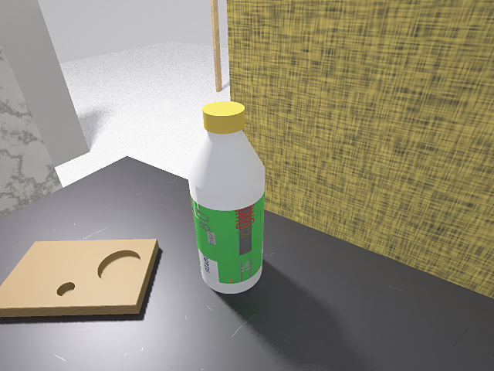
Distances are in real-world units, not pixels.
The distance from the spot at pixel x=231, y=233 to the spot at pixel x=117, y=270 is 138 mm.
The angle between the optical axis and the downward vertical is 56 deg.
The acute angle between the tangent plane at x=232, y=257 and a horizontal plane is 90 deg.
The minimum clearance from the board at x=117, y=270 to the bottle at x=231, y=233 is 50 mm.
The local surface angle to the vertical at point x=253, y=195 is 0 deg.
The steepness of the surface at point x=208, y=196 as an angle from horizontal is 90 deg.
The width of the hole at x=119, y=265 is 40 mm.
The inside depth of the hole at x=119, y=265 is 6 mm.
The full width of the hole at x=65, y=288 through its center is 15 mm.
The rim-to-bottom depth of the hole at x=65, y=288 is 7 mm.
